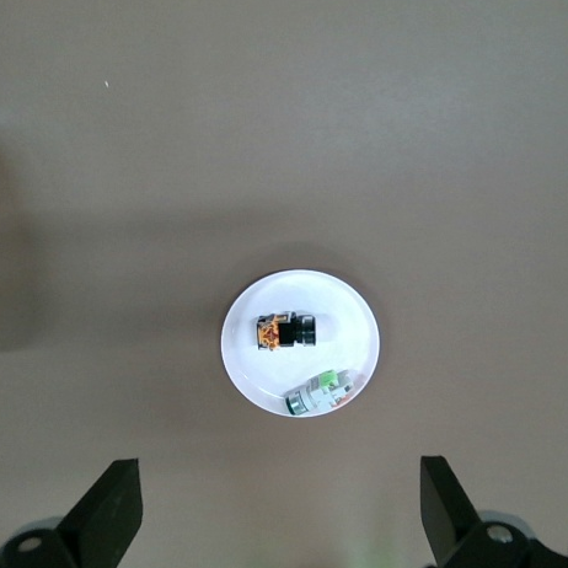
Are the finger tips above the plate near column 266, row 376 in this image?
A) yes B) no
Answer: B) no
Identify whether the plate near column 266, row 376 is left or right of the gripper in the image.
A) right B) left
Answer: B) left
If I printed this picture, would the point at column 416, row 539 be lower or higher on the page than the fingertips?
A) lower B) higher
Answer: A) lower
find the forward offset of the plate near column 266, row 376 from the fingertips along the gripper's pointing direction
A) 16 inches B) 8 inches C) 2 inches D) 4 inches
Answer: A) 16 inches
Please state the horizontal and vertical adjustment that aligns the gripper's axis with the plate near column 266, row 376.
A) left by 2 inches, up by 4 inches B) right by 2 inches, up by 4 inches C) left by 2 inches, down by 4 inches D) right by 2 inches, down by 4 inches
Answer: C) left by 2 inches, down by 4 inches
